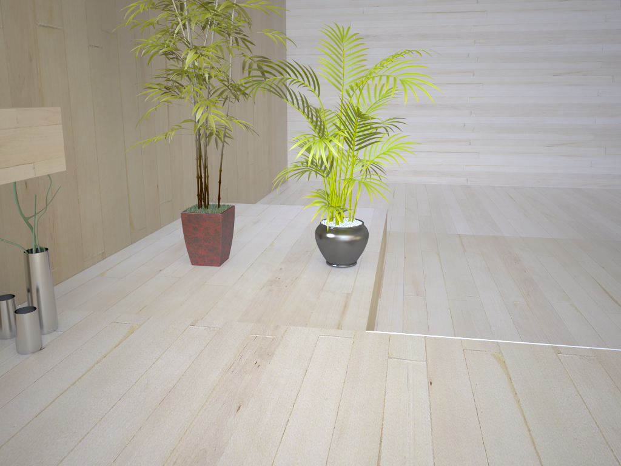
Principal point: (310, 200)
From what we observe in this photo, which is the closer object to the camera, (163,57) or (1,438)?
(1,438)

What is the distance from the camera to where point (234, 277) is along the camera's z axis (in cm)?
241

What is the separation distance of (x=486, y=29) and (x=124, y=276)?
518 cm

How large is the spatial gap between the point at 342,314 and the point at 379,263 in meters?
0.91

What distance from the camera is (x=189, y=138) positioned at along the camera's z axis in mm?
3703

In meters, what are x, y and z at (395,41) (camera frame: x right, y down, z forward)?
(0.99, -1.87, 6.31)

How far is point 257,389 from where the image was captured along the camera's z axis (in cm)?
150

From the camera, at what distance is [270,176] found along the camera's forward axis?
5954mm

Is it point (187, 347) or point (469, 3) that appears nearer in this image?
point (187, 347)

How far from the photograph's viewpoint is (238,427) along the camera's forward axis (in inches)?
52.2

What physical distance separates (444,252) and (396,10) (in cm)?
360

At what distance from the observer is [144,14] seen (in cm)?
301

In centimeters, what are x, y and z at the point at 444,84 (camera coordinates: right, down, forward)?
(157, -137, 630)

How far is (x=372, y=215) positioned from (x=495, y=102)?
3360 millimetres

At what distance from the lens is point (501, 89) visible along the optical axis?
6.20 metres

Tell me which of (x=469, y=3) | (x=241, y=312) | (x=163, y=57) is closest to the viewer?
(x=241, y=312)

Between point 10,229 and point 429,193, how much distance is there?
4.56 m

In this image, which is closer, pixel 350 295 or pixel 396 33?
pixel 350 295

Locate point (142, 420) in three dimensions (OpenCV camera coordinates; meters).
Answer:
(-0.42, 0.55, 1.35)

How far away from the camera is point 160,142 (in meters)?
3.27

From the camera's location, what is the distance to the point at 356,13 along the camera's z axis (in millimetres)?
6321

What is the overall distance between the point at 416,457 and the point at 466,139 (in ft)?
18.2

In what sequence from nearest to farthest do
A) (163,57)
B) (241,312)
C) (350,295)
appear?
(241,312) → (350,295) → (163,57)
